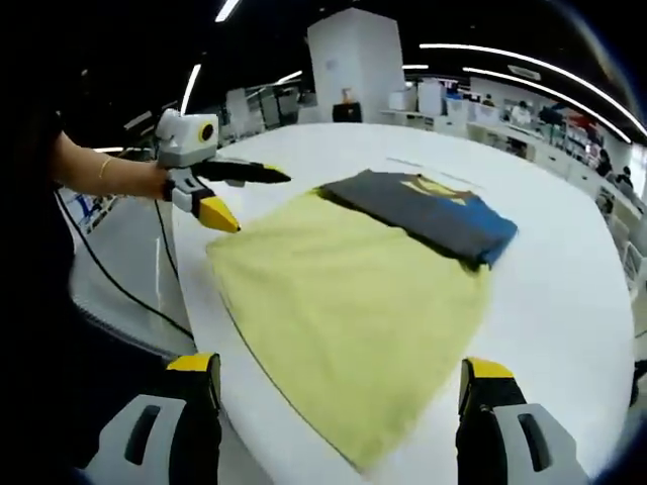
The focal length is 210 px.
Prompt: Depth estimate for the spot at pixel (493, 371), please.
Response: 7.0 centimeters

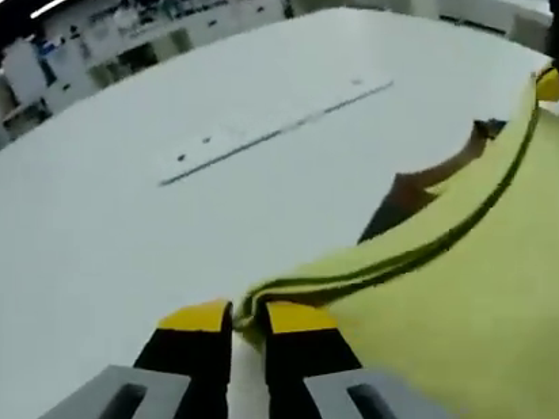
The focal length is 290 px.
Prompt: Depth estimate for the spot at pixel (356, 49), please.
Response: 42.2 centimeters

